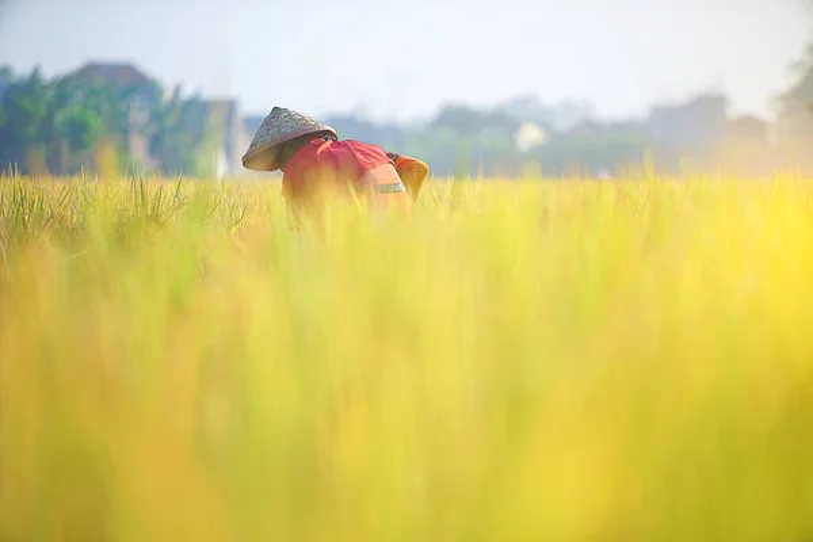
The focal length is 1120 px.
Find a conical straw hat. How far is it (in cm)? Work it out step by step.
Location: (279, 134)
Opposite edges: (243, 160), (310, 118)
Apparent span = √((310 − 243)² + (160 − 118)²) = 79 px
Actual span ≈ 34.0 cm
Distance = focal length × actual span / apparent span = 1120 × 34.0 / 79 = 482.0 cm
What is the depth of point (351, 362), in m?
2.540
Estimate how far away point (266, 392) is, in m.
2.466
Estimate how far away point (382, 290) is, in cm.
279.1
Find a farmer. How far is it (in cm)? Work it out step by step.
Location: (331, 164)
Opposite edges: (251, 142), (420, 189)
Apparent span = √((420 − 251)² + (189 − 142)²) = 175 px
Actual span ≈ 70.8 cm
Distance = focal length × actual span / apparent span = 1120 × 70.8 / 175 = 453.1 cm
